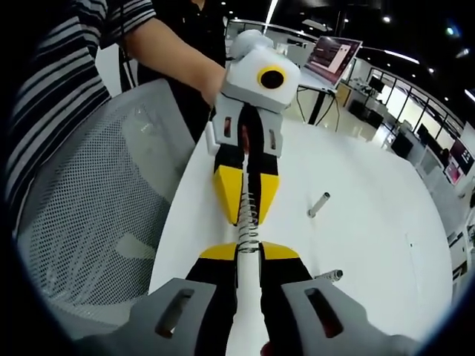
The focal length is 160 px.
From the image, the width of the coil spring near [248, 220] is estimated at 0.6 inches.
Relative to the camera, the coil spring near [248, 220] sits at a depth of 5.0 inches.
